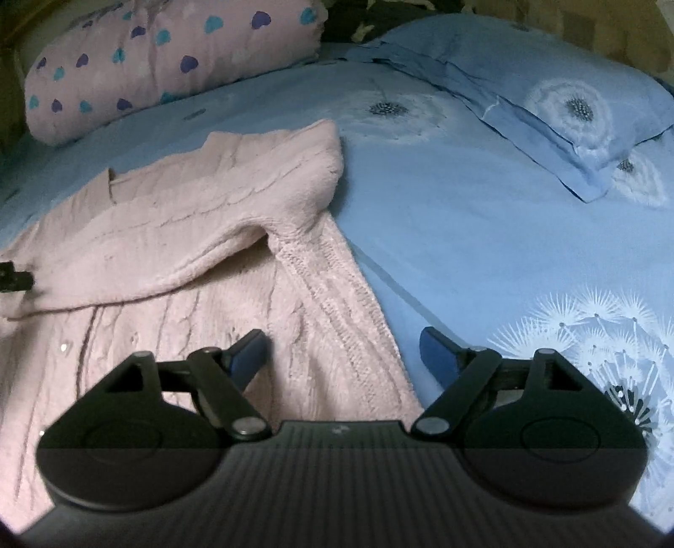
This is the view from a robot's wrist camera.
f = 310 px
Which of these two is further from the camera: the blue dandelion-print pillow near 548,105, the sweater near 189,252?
blue dandelion-print pillow
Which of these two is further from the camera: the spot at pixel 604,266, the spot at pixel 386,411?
spot at pixel 604,266
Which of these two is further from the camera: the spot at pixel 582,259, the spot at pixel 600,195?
spot at pixel 600,195
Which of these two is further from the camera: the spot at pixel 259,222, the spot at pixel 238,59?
spot at pixel 238,59
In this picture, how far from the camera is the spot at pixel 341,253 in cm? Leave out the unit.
17.7
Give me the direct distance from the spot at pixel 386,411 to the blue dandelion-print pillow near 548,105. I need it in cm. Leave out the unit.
35.3
